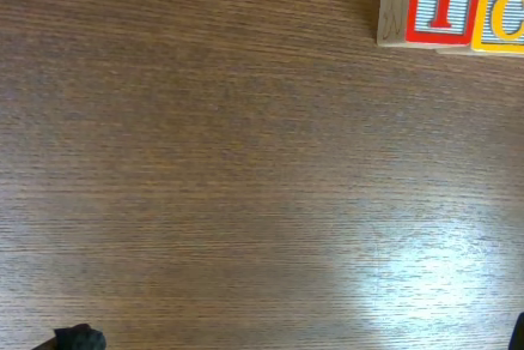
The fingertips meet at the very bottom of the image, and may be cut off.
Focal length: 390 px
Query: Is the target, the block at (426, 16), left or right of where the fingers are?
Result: right
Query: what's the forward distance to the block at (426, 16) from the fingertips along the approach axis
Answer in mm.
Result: 103
